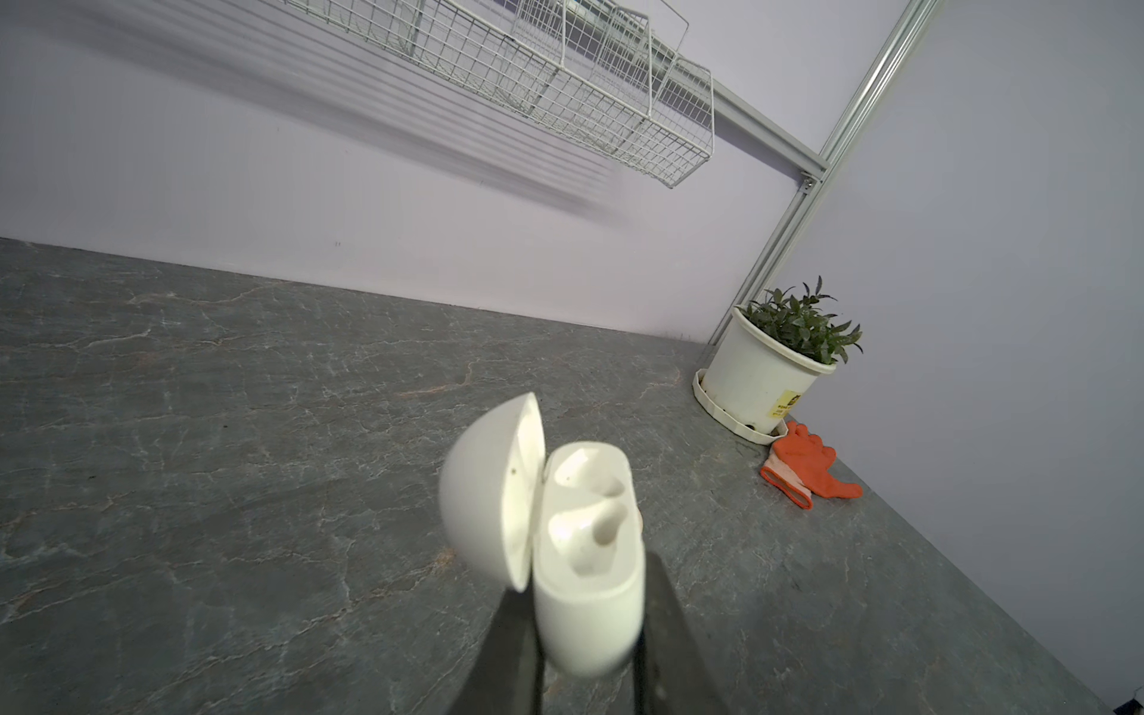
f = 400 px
Teleop here, how wide is the white charging case so I can set the jaws in cm? Tell me briefly.
About 3.3 cm across.

The length of the white charging case is what in cm? Tell me briefly.
That's around 4.7 cm.

Is it the orange glove at (800, 450) or the white charging case that's closer to the camera? Tell me briefly.
The white charging case is the nearer one.

Give me the depth of the potted plant. Measure in cm. Tell me briefly.
Estimated at 57.5 cm.

